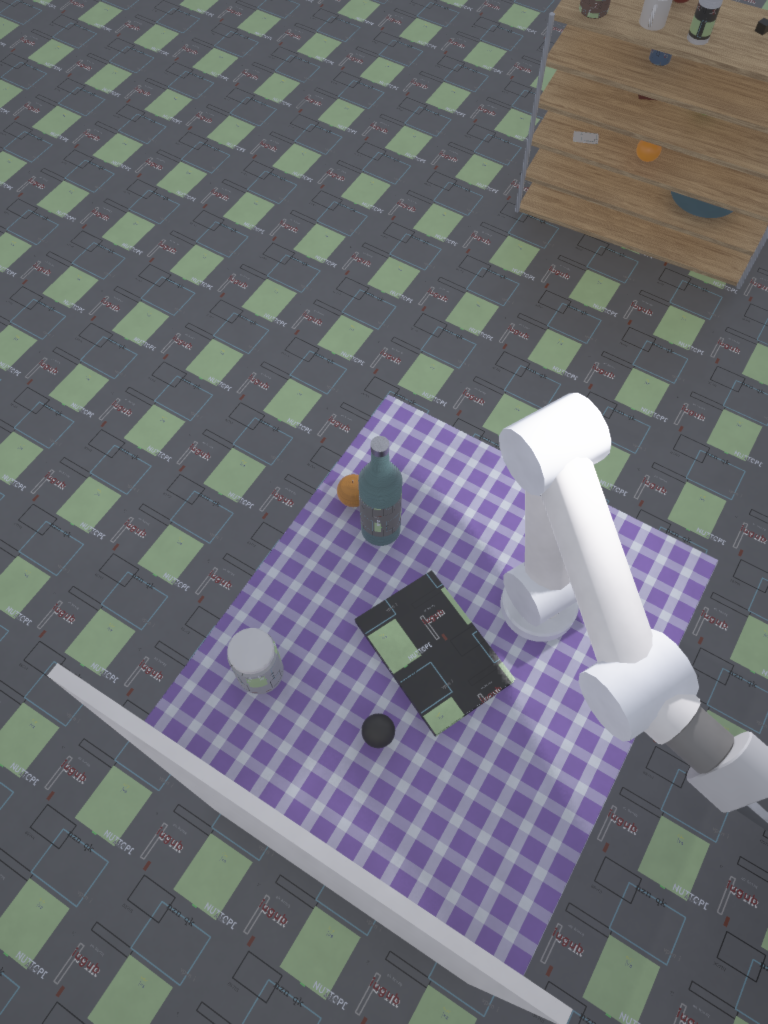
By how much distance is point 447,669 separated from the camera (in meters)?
1.444

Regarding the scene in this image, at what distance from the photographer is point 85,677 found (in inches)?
90.97

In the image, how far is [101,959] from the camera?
6.530ft

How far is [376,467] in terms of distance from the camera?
4.465ft

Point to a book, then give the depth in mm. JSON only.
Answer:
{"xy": [434, 652], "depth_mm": 1458}

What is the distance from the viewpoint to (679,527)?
2524 millimetres

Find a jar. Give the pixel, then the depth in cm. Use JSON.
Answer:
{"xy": [255, 660], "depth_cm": 133.8}

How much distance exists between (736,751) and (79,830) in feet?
5.615

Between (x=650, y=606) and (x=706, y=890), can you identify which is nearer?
(x=650, y=606)

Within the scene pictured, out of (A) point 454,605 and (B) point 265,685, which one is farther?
(A) point 454,605

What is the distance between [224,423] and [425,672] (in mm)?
1502

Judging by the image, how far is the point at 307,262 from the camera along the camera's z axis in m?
3.026

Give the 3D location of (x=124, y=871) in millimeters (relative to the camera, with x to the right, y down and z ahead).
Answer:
(-650, 900, 2080)

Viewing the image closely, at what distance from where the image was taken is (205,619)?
94.06 inches

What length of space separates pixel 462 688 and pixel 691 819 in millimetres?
1080

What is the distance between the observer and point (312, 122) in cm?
337.9

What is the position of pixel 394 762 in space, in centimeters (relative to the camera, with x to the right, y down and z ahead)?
(1.8, 41.8, 138.7)

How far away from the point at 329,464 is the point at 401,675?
1282mm

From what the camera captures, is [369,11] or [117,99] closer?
[117,99]
